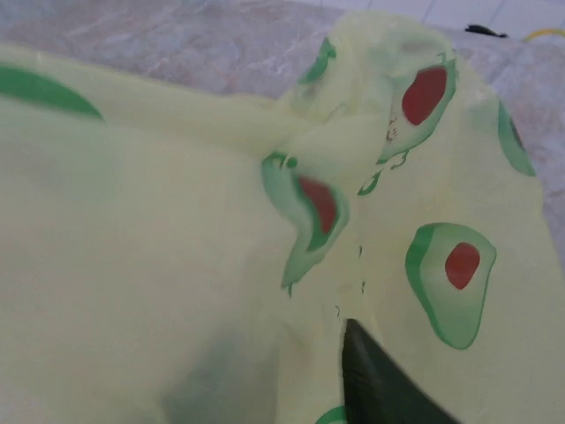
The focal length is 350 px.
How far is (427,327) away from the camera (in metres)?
0.16

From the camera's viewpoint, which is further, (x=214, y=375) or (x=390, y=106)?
(x=390, y=106)

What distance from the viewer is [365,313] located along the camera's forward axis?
157 mm

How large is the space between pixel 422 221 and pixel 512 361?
0.243 feet

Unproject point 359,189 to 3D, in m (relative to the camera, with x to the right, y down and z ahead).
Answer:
(0.038, -0.012, 0.179)

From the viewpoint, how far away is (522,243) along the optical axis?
18.2 cm

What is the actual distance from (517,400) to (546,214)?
0.20 metres

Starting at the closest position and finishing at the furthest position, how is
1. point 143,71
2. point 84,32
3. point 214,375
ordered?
point 214,375, point 143,71, point 84,32

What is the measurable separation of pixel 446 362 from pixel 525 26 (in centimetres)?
43.6

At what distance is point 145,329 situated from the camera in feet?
0.48

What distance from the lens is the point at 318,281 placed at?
16.1cm

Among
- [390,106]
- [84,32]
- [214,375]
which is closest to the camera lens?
[214,375]

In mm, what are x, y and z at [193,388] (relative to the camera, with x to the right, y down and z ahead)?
(-38, 72, 140)

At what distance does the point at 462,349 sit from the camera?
153 millimetres

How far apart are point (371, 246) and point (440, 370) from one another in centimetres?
6.2

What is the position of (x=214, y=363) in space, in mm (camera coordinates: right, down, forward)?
(-30, 63, 145)

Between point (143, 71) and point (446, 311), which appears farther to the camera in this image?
point (143, 71)

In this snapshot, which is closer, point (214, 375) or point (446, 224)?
point (214, 375)

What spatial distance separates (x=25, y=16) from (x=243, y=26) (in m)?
0.26

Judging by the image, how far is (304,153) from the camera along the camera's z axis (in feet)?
0.58

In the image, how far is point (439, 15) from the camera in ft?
1.36

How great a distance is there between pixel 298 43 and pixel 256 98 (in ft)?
0.32

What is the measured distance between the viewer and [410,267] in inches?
6.72
